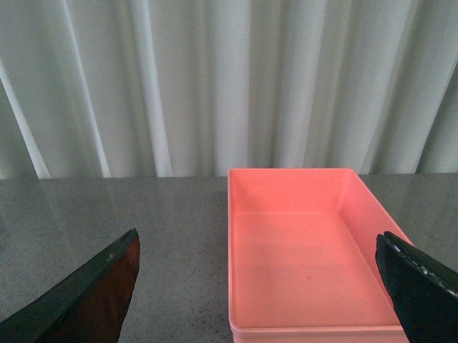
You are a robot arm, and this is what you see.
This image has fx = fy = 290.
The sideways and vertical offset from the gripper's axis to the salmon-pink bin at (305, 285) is 10.6 centimetres to the right and 28.7 centimetres down.
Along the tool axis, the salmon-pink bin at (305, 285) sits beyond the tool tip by 21.0 centimetres.
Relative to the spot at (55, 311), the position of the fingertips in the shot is higher.
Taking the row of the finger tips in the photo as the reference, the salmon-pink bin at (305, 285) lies below it.
